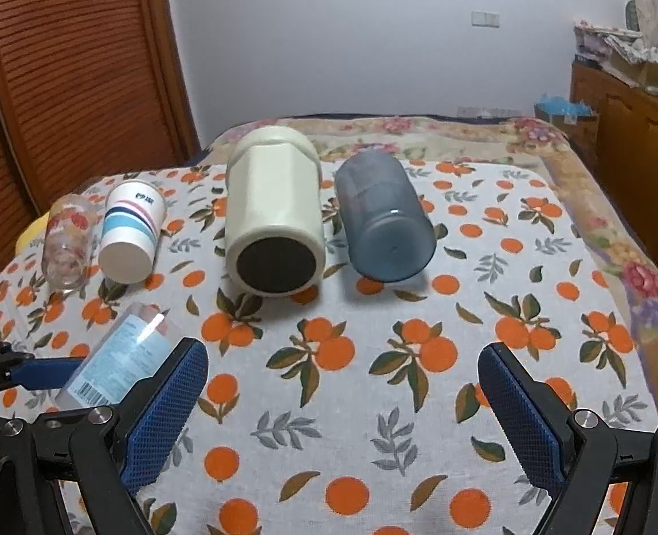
Query: What's the difference between how far the surface at column 327, row 154 is and how far the blue-grey cup at pixel column 382, row 222 is from the camera? [cm] Round it. Return JSON.
Result: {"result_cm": 89}
Query: How distant is the surface at column 254, row 66 from the orange-print tablecloth at pixel column 353, row 380? [cm] Round it. Return JSON.
Result: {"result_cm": 225}
Query: Estimate the distance between the camera and the surface at column 143, row 336. [cm] Round it. Return JSON.
Result: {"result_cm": 17}
Query: Does this frame include the striped paper cup? Return JSON.
Result: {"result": true}
